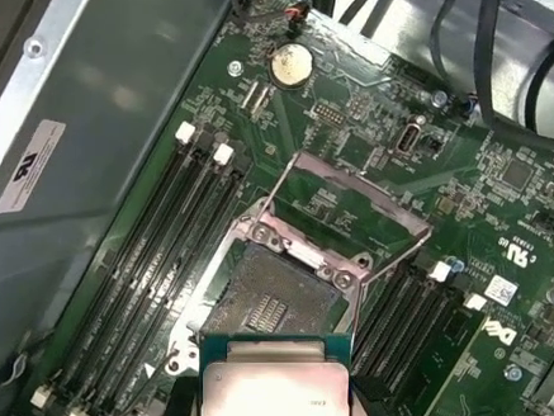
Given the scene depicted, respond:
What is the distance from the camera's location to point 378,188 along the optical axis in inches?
9.89

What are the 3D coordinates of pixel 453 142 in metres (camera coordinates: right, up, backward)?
(0.087, 0.032, -0.253)

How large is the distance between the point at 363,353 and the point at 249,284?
67mm

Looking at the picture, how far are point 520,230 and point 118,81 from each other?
0.203 meters

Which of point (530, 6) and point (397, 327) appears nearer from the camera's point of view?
point (530, 6)

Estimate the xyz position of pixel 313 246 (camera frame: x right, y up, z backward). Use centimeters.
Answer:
(1.7, -1.8, -24.2)

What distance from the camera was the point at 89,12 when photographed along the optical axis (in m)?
0.105

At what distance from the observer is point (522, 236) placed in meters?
0.256

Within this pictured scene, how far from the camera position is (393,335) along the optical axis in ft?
0.830

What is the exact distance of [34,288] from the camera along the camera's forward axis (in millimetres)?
204

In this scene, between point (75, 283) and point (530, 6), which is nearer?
point (530, 6)

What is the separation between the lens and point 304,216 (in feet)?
0.832

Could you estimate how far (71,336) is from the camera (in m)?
0.253

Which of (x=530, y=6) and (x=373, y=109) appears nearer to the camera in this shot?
(x=530, y=6)

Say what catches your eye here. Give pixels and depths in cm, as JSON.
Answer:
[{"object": "cpu", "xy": [273, 401], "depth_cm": 14.7}, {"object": "open socket", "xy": [266, 292], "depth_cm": 25.2}]

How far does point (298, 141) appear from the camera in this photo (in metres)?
0.252

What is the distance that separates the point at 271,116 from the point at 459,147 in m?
0.094

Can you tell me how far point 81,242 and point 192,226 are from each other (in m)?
0.054
